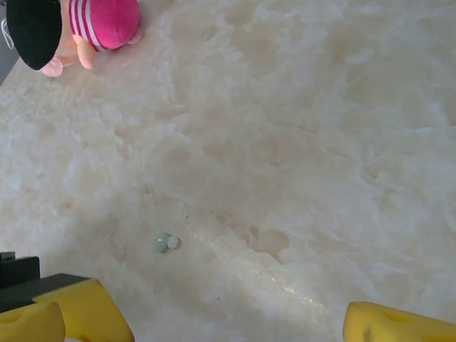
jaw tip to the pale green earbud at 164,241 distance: 24.2 centimeters
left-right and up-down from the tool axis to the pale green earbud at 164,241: left: 3.9 centimeters and down: 11.3 centimeters
